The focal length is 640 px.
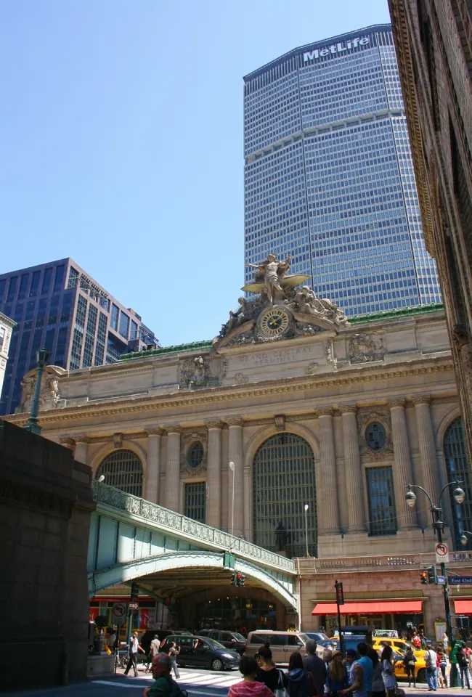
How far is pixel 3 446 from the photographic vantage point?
51.0 feet

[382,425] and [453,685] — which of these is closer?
[453,685]

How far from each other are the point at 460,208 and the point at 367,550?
32.5m

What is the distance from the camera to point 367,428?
46.8 metres

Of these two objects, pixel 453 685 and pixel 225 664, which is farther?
pixel 225 664

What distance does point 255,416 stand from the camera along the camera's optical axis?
49.4 m

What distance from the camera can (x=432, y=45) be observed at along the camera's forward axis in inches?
589

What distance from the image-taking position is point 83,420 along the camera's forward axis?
55.7m

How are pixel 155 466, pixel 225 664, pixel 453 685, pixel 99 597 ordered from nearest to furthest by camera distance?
pixel 453 685, pixel 225 664, pixel 99 597, pixel 155 466

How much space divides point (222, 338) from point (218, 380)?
11.8ft

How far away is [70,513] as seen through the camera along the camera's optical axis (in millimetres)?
17938

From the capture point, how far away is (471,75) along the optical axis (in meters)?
9.27

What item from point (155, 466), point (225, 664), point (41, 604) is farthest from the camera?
point (155, 466)

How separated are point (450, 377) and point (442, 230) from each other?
83.8 ft

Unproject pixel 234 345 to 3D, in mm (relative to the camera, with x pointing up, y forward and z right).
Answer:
(208, 52562, -149)

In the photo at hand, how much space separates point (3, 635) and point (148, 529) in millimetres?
11003

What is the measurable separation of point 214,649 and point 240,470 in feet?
67.7

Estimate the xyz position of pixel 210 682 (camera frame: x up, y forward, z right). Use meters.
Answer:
(-11.68, 22.44, -0.87)

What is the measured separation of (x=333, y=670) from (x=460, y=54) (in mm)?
10558

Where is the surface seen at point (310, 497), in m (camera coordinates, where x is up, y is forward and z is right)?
(-10.84, 46.66, 5.40)

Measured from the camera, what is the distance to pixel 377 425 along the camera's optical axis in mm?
46844

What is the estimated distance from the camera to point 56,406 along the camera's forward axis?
58250mm
